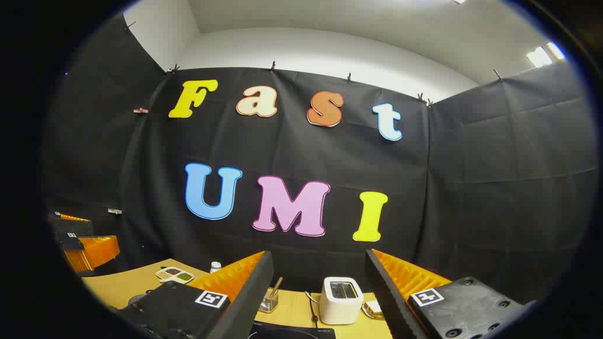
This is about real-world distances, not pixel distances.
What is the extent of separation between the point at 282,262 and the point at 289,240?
5.74 inches

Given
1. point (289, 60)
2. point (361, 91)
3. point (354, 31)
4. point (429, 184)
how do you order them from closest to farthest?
point (429, 184) → point (361, 91) → point (289, 60) → point (354, 31)

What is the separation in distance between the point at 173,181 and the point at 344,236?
1.006m

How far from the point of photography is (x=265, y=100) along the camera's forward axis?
110.3 cm

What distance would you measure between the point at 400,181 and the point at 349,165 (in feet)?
1.120

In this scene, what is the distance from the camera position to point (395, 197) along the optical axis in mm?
994

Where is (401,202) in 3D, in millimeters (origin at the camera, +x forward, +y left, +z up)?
(986, -586, -226)

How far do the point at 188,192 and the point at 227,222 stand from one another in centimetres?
28.9

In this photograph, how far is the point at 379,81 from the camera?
1425 mm

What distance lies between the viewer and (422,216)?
96.9 cm

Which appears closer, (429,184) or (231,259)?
(231,259)

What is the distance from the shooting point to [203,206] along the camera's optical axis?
928 millimetres

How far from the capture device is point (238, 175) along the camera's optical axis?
99.8 cm

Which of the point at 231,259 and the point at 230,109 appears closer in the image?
the point at 231,259

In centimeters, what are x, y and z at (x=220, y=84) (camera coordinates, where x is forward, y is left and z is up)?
(103.0, 54.0, 61.6)

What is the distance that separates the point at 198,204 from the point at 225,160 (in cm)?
31.8

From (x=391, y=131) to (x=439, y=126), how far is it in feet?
1.354

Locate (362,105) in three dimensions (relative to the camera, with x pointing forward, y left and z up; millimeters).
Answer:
(1160, -403, 496)

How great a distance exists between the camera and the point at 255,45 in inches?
56.93

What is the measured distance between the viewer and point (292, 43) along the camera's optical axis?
4.932 ft

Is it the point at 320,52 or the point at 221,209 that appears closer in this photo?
the point at 221,209

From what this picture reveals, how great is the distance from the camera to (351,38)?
1.670 metres

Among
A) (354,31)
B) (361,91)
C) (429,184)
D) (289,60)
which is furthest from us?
(354,31)
